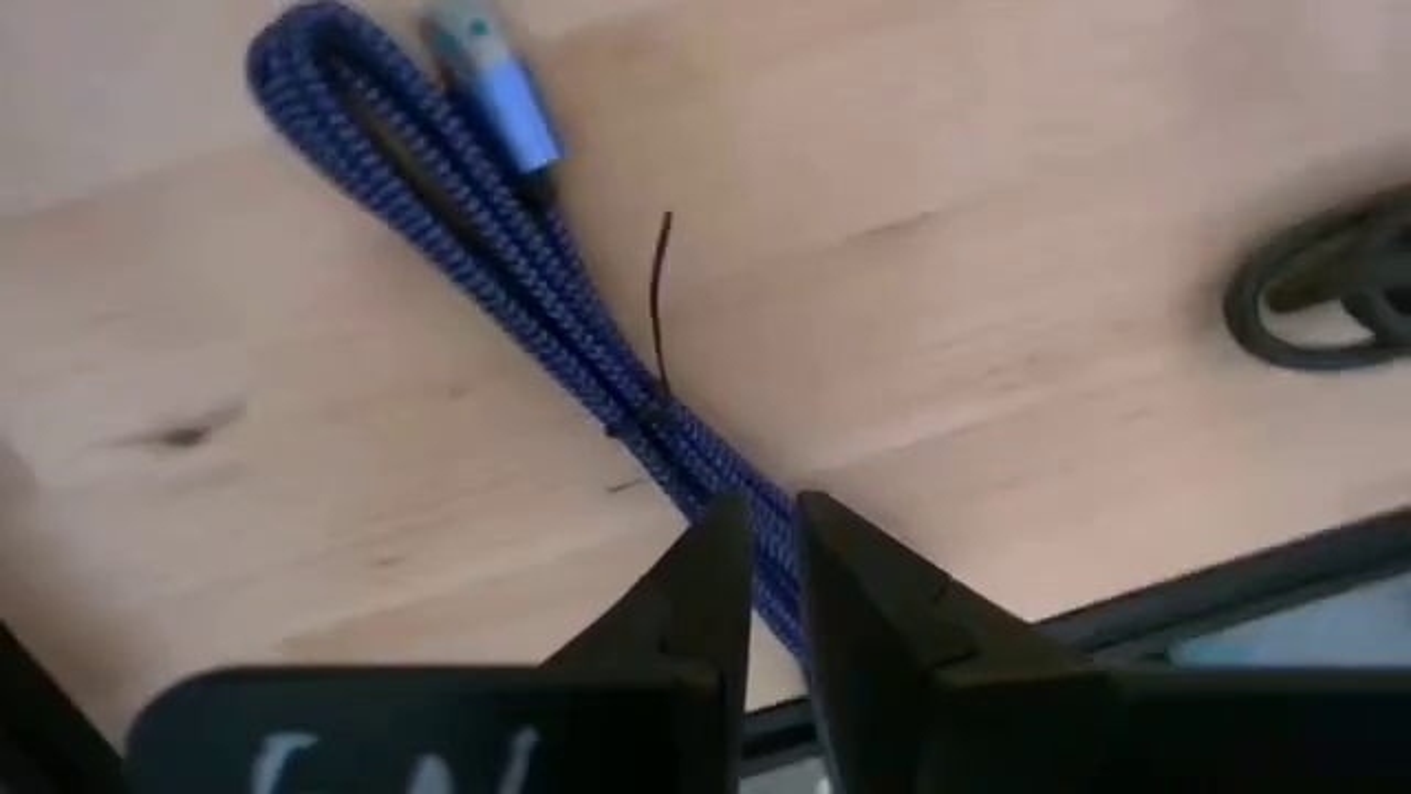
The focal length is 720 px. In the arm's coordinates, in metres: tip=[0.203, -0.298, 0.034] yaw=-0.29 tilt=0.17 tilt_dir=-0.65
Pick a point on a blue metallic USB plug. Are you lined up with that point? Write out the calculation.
Blue metallic USB plug: at (468, 40)
Where the gripper would land: (727, 414)
Offset right in the image ≈ -0.043 m
Offset up in the image ≈ 0.070 m
Image right, in the arm's axes = (cos(yaw), sin(yaw)) = (cos(-0.29), sin(-0.29)) = (0.958, -0.286)
Image up, in the arm's axes = (-sin(yaw), cos(yaw)) = (0.286, 0.958)
Move = offset right × image right + offset up × image up = -0.043 × (0.958, -0.286) + 0.070 × (0.286, 0.958) = (-0.021, 0.079) m
Target = tip + move = (0.203, -0.298) + (-0.021, 0.079) = (0.182, -0.219) m
Distance to move = √((-0.021)² + 0.079²) = 0.082 m
Lined up (within 0.02 m)? 0.082 ≥ 0.02, so no
